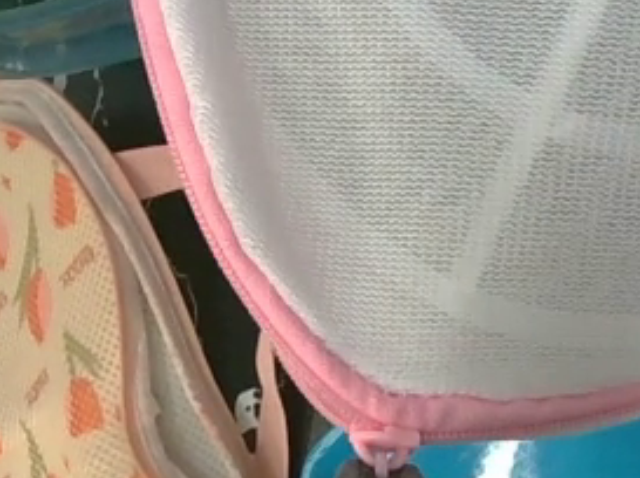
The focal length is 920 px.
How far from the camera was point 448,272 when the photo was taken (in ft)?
0.434

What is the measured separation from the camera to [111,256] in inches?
13.95

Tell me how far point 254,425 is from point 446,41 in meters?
0.253

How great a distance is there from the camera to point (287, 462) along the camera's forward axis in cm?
34.9

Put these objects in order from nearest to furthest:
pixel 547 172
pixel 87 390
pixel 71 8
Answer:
pixel 547 172, pixel 71 8, pixel 87 390

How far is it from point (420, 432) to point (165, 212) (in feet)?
0.906

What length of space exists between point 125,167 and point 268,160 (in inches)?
9.72

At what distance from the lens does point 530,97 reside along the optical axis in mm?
130

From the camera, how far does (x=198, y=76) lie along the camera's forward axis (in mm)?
140

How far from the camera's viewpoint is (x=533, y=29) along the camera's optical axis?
13.1 cm

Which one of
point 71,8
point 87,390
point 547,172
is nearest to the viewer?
point 547,172

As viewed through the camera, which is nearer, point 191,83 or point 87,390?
point 191,83

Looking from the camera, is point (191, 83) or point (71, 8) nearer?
point (191, 83)

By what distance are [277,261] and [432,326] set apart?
0.081 ft

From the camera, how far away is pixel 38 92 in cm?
39.3

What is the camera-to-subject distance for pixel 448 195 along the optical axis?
0.132m

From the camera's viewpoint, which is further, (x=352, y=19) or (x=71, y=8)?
(x=71, y=8)

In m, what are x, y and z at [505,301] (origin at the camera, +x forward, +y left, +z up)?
(0.132, -0.027, -0.009)

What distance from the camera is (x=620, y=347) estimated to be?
0.132m

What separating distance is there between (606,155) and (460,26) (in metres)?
0.027

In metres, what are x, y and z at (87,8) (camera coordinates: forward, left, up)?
(0.319, 0.075, 0.074)

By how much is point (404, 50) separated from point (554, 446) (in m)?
0.191

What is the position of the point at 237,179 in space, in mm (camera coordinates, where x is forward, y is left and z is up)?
(139, 12, 8)
